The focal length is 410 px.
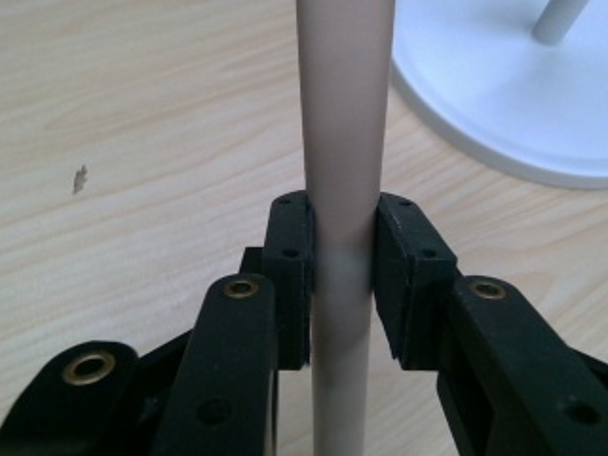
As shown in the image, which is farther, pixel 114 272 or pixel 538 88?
pixel 538 88

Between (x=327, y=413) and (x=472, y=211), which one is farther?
(x=472, y=211)

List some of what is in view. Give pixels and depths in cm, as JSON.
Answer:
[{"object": "wooden table", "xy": [101, 143], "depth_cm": 21.8}, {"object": "beige handle", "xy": [342, 143], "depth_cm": 8.6}]

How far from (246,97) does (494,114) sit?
5.50 inches

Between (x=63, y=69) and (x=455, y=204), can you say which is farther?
(x=63, y=69)

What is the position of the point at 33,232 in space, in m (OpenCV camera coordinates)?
(-0.127, 0.002, 0.196)

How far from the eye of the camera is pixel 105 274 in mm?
188

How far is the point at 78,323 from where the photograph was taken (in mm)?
179

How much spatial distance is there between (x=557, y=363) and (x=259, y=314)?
4.5 centimetres

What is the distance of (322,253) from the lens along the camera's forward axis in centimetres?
10.1

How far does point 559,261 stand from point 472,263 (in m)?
0.046

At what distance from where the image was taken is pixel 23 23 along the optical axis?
250 millimetres

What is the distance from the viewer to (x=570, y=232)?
0.208 m

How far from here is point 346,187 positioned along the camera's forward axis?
0.091 metres

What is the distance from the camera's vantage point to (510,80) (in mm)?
238

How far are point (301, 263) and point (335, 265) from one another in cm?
2.4

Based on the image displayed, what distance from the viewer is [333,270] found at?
0.101 metres

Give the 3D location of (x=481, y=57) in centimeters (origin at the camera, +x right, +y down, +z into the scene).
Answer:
(10.7, -10.2, 24.4)
